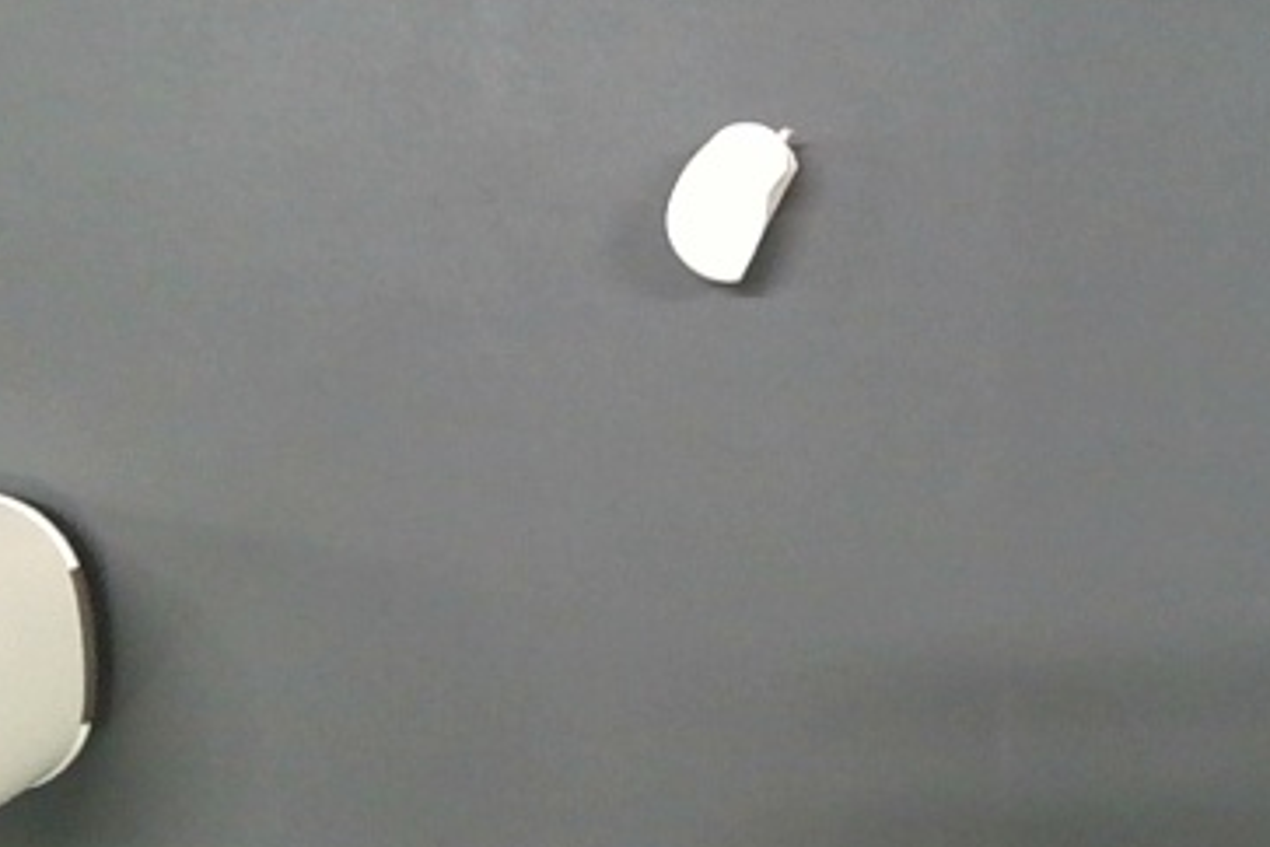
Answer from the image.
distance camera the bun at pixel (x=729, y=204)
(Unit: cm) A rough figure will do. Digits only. 54
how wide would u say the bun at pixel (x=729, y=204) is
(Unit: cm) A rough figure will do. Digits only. 4
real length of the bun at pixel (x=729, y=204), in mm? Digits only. 66
